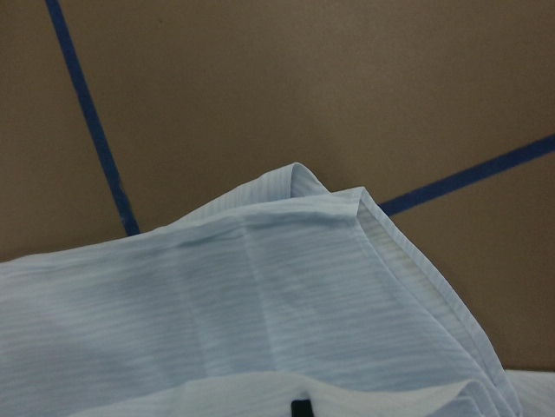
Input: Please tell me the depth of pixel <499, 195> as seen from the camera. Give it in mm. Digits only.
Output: 247
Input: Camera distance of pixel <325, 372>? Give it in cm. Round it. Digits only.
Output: 25
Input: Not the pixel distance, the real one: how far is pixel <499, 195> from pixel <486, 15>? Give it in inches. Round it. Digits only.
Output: 5
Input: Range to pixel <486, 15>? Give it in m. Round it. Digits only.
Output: 0.25
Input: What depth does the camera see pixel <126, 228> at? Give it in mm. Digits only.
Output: 278
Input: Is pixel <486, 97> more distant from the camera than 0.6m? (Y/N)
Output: N
